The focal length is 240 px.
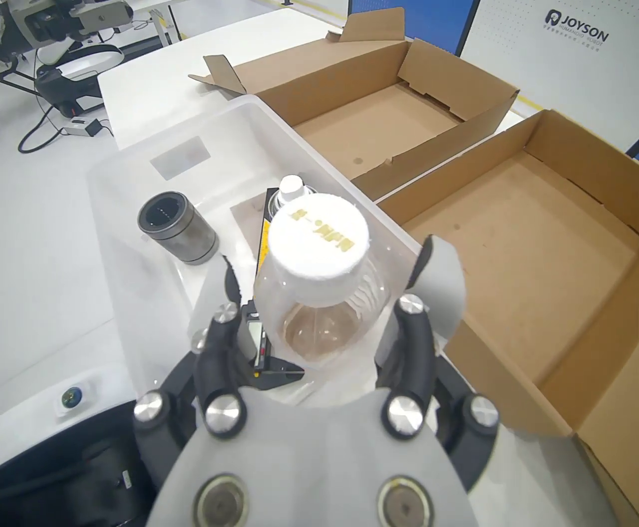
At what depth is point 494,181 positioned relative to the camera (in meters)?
0.314

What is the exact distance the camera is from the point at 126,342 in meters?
0.143

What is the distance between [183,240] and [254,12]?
4572 millimetres

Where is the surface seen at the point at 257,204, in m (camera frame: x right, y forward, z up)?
(-0.080, 0.314, 0.065)

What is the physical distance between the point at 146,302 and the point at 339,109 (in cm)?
40.8

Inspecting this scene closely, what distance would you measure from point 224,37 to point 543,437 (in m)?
0.969

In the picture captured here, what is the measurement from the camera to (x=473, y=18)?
67.55 inches

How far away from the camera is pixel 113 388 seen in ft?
1.793

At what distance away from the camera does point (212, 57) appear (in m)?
0.368

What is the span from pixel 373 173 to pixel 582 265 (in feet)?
0.847

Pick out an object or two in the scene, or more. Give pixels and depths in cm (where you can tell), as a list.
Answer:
- linear bearing (177, 226): 22.8 cm
- clear bin (124, 165)
- clear plastic bottle (317, 241)

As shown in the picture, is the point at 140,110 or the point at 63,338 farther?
the point at 63,338

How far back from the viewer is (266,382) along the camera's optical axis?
0.207 m

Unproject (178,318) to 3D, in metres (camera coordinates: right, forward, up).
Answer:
(-0.145, 0.243, -0.066)

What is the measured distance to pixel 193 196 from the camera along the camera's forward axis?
32.6cm

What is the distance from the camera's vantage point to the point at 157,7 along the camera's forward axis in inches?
61.61

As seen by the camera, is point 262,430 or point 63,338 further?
point 63,338

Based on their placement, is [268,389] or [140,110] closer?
[268,389]
